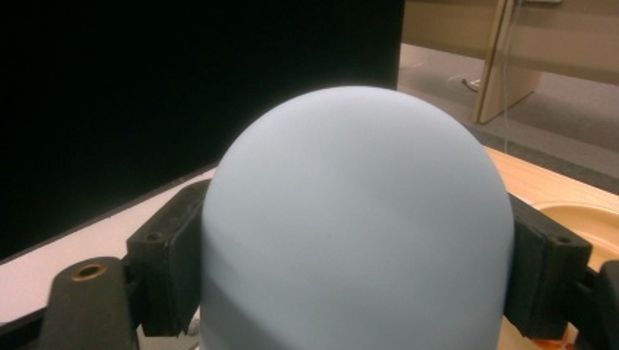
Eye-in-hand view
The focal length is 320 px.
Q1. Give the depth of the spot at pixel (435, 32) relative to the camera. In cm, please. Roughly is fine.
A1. 167

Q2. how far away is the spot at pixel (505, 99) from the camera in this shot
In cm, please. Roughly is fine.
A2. 171

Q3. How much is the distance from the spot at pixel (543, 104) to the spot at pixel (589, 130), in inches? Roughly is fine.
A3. 12

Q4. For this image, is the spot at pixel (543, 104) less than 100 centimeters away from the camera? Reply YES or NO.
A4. NO

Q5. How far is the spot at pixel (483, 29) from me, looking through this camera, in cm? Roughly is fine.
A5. 150

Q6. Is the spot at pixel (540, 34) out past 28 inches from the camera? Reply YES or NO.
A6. YES

